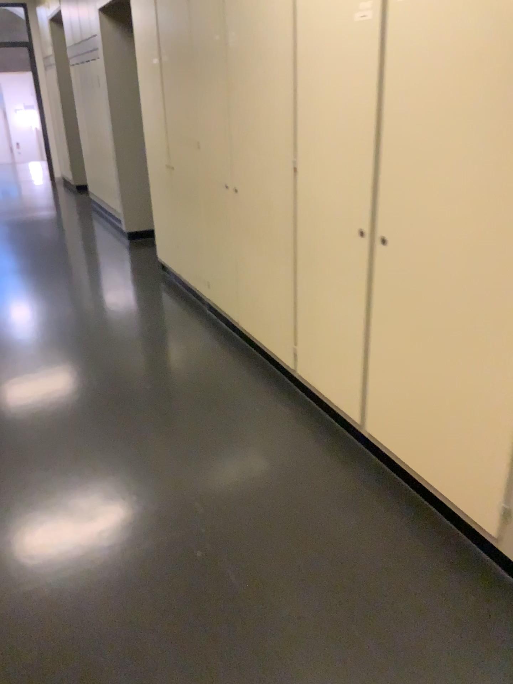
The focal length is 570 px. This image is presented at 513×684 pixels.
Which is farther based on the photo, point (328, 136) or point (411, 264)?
point (328, 136)

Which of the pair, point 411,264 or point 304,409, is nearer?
point 411,264

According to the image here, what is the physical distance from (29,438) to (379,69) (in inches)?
83.5

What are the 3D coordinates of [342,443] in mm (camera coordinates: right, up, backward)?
(382, -480, -2523)

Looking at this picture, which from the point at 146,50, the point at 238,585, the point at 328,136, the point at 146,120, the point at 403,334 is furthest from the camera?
the point at 146,120

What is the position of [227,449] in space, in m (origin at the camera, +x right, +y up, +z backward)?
(-0.12, -0.50, -2.52)

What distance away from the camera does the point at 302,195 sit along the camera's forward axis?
247 centimetres

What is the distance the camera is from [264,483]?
2289mm

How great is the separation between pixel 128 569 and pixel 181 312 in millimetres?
2340

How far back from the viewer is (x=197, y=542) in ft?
6.56

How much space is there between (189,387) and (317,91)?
1.59m

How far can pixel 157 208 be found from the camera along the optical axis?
4.64 metres

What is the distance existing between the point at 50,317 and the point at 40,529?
7.13ft

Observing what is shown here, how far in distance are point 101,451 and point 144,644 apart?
1.03m

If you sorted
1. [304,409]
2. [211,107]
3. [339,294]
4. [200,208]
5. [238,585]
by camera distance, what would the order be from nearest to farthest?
[238,585] → [339,294] → [304,409] → [211,107] → [200,208]

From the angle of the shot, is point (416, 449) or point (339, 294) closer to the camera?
point (416, 449)

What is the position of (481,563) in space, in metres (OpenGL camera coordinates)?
(0.73, -0.74, -1.86)

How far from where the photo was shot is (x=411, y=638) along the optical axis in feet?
5.32

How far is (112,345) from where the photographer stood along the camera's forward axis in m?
3.56

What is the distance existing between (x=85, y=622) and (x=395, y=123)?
1.81 metres

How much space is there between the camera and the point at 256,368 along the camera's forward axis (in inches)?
127

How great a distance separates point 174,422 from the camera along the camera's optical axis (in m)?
2.73

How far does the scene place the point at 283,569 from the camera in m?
1.87
